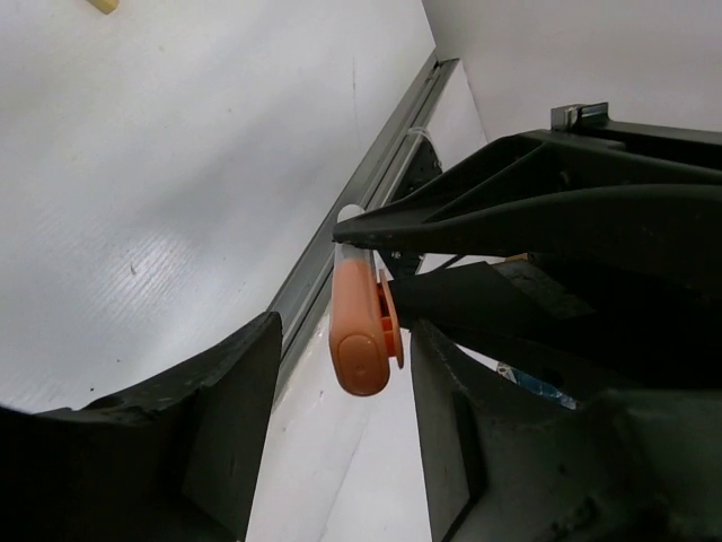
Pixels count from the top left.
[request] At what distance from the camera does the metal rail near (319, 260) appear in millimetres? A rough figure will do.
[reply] I'd say 438 millimeters.
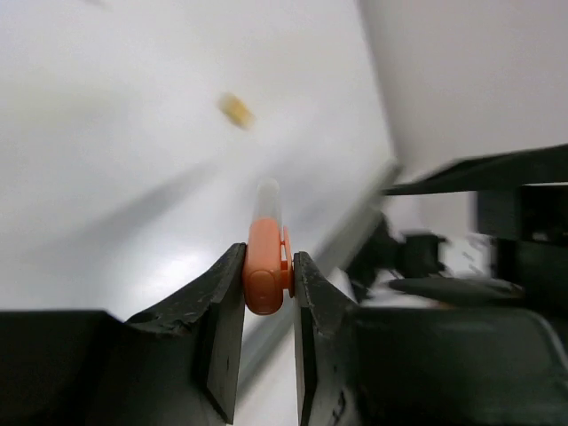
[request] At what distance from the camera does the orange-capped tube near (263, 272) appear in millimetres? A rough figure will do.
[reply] I'd say 124 millimeters.
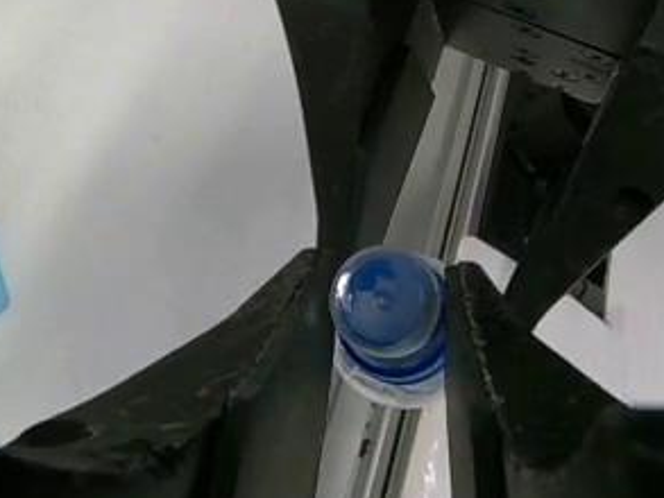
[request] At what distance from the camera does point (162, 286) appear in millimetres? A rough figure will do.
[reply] I'd say 460 millimeters.
